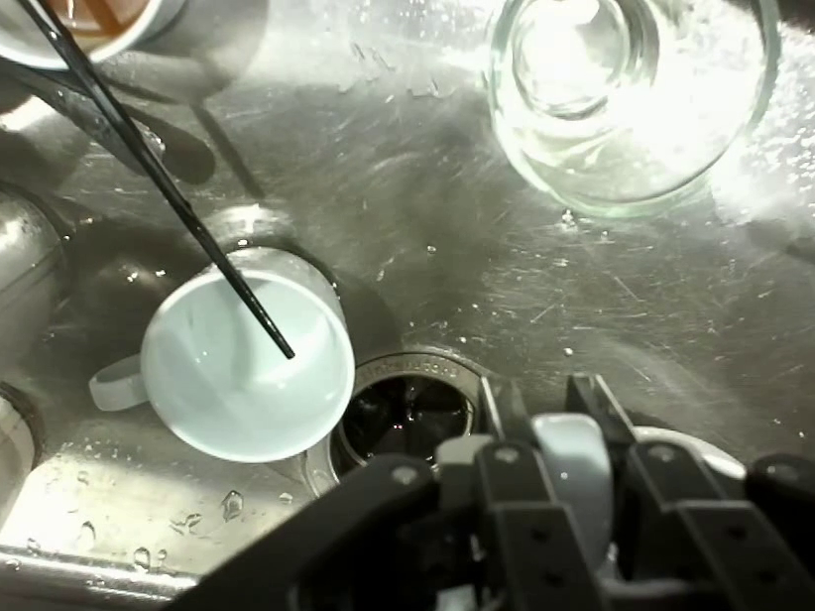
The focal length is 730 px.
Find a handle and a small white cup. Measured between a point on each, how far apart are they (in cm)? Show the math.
Handle: pixel (118, 388), depth ~ 30.8 cm
Small white cup: pixel (246, 403), depth ~ 31.5 cm
Offset across the image ~ 5.3 cm
Depth offset = 31.5 - 30.8 = 0.7 cm
Straight-line distance = sqrt(offset across the image**2 + depth offset**2) = sqrt(5.3**2 + 0.7**2) = 5.3 cm
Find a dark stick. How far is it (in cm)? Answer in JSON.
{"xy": [57, 33], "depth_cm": 24.4}
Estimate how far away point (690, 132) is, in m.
0.251
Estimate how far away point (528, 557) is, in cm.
9.0
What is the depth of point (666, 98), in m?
0.275
